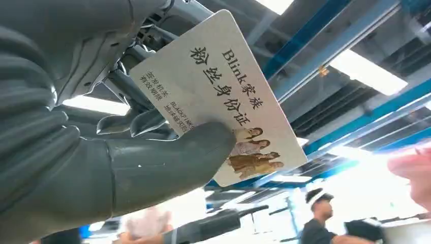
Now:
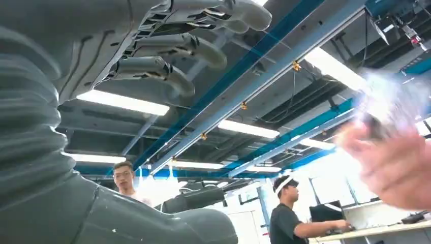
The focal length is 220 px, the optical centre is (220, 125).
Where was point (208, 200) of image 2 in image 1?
[223, 227]
